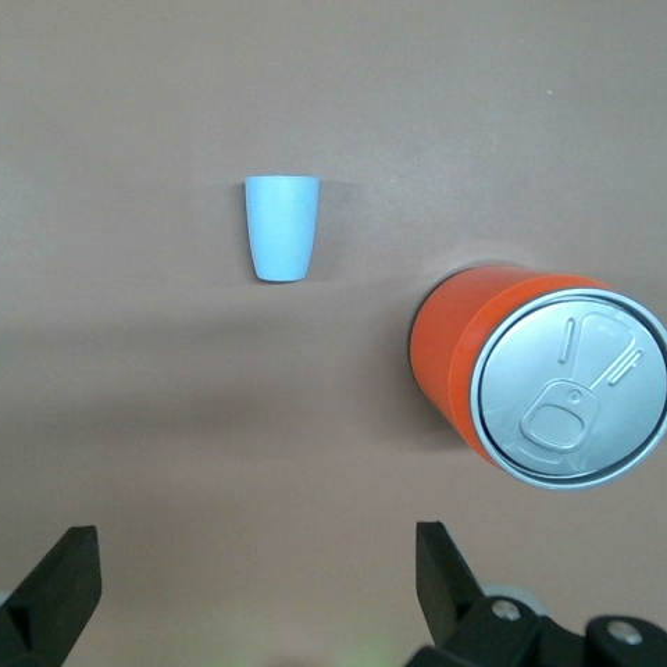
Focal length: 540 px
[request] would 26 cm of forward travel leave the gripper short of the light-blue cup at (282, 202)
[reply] Yep.
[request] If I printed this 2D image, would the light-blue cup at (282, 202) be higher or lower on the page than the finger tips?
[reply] The light-blue cup at (282, 202) is higher in the 2D image.
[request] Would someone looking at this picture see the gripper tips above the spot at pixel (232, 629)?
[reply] Yep.
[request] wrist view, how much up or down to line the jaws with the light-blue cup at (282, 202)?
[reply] The end-effector-frame vertical offset from the gripper line to the light-blue cup at (282, 202) comes out to 14.7 cm up.
